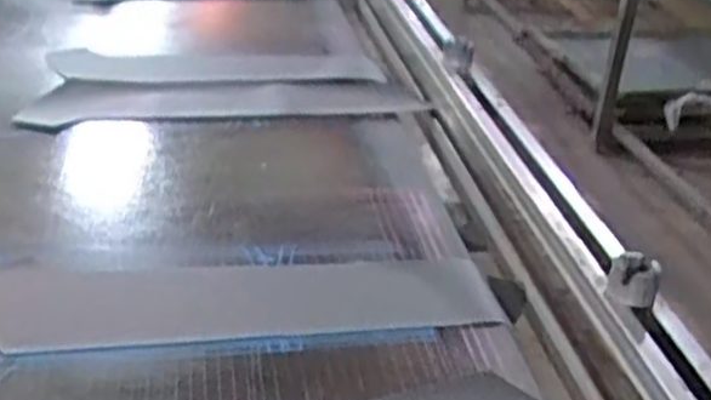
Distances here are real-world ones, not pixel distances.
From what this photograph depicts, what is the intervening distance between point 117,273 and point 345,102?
0.416 m

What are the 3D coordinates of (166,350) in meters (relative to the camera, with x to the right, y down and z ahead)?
(-0.139, 0.111, 0.621)

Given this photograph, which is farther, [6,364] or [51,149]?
[51,149]

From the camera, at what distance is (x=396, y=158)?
94.8 cm

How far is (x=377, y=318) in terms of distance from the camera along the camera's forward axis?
0.722 m

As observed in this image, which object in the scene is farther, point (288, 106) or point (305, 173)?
point (288, 106)

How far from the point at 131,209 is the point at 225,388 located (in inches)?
10.85

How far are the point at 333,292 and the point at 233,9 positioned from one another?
110.0cm

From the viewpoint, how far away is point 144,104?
102.3 centimetres

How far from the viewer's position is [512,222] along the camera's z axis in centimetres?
83.3

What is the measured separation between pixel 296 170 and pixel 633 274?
14.40 inches

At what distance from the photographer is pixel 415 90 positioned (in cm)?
117.5

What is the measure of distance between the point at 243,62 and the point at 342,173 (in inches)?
14.56

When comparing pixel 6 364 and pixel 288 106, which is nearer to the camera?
pixel 6 364

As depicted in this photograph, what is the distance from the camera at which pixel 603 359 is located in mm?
639

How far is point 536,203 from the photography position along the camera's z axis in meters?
0.830

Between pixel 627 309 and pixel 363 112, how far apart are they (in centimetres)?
48.1

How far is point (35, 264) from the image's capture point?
0.707 meters

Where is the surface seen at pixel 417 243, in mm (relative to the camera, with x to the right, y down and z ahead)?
(58, 40, 786)

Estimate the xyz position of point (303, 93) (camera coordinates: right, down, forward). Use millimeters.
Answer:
(-64, -132, 1046)

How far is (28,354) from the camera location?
2.004 ft

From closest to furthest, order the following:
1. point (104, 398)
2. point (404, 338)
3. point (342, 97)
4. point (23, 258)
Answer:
1. point (104, 398)
2. point (404, 338)
3. point (23, 258)
4. point (342, 97)

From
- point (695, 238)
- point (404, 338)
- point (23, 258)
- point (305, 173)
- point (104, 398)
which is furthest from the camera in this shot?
point (695, 238)
